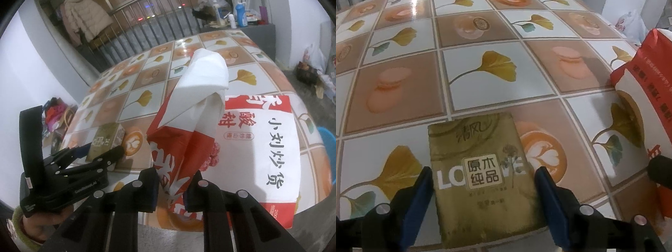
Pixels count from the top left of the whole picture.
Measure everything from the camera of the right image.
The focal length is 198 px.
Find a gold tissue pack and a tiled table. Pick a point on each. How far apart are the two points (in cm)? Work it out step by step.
Gold tissue pack: pixel (485, 180), depth ≈ 9.6 cm
Tiled table: pixel (404, 87), depth ≈ 17.0 cm
Gap across the image ≈ 9.5 cm
Depth gap = 17.0 - 9.6 = 7.4 cm
Total distance = √(gap across the image² + depth gap²) = √(9.5² + 7.4²) = 12.0 cm
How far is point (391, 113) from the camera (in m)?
0.153
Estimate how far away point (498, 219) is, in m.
0.087
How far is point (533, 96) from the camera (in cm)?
16.5
